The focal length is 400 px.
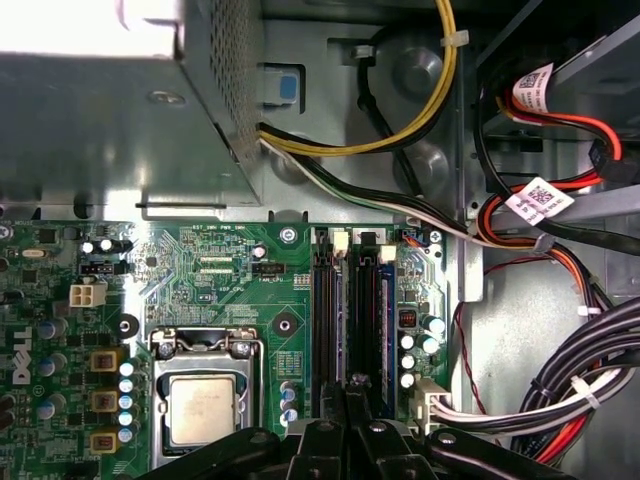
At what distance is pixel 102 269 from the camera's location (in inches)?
7.20

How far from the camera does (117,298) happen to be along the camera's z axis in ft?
0.612

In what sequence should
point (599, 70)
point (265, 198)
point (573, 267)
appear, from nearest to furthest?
point (599, 70) → point (573, 267) → point (265, 198)

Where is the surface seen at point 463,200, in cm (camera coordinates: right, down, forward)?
(7.6, -2.4, 20.8)

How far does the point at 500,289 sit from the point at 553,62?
119 millimetres

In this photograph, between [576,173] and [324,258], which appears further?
[576,173]

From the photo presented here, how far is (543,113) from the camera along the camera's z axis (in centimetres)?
14.1

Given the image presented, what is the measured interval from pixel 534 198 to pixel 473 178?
3.31 inches

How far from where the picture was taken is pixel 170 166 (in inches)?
4.50

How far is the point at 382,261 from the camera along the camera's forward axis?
0.589 ft

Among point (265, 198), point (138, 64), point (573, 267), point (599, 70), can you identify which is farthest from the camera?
point (265, 198)

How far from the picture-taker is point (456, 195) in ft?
0.688

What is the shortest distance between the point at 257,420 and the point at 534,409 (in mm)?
119

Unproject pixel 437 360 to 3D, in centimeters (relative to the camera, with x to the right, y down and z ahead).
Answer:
(5.8, 5.6, 19.4)

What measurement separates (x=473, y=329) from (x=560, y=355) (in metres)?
0.061

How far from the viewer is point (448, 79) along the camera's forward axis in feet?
0.466

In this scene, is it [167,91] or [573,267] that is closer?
[167,91]

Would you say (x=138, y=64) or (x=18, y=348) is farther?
(x=18, y=348)

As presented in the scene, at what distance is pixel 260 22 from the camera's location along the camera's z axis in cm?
18.5

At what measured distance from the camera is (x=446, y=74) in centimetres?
14.1

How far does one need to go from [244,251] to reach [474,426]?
12.5cm

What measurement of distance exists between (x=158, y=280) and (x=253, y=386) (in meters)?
0.067

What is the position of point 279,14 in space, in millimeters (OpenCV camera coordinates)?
(-20, -120, 205)
